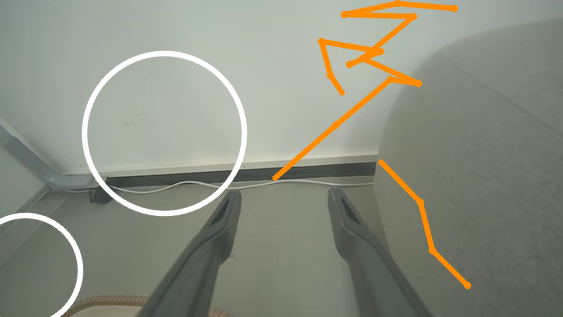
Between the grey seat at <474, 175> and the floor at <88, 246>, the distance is 30 in.
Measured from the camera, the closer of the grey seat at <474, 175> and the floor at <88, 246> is the grey seat.
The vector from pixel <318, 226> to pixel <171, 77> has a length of 17 in.
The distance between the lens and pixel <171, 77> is 17 in.
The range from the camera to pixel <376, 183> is 14 in.
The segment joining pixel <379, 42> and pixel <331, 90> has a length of 4 in.
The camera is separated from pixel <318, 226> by 19 in.
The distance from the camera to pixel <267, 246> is 18 in.
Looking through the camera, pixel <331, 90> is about 17 in away.
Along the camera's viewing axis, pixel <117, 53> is 16 in out.
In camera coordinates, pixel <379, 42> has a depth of 14 in.
